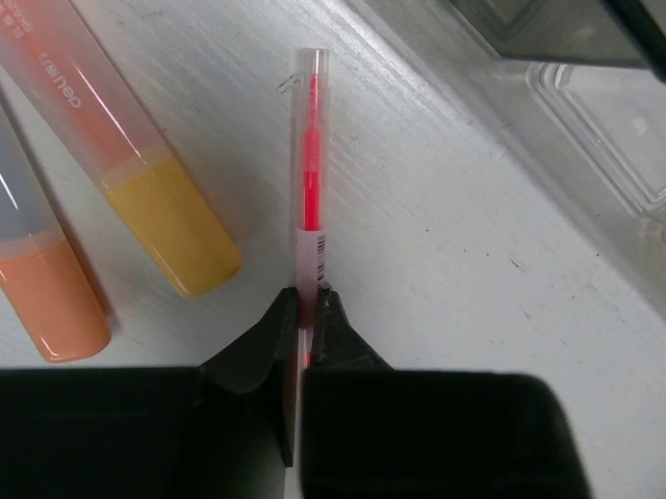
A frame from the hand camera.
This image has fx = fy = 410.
Distance of the surface at (390, 90) from the lens in metres? Return JSON.
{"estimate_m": 0.122}

Determine whether the surface at (258, 126) or the surface at (342, 289) is closer to the camera. Return JSON.
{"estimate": "surface at (258, 126)"}

The surface at (444, 158) is how far from the camera in metres? Return JSON.
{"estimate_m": 0.131}

Need depth of the surface at (492, 90) from the camera. [metres] Return JSON.
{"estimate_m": 0.123}

How far is the surface at (392, 78) from where the picture was taken in metres? Return JSON.
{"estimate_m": 0.120}

The surface at (445, 190) closer than 0.2 meters to the lens? Return JSON.
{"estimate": true}

Distance from the surface at (392, 78) to the surface at (444, 158) in metres? Return JSON.
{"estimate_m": 0.030}

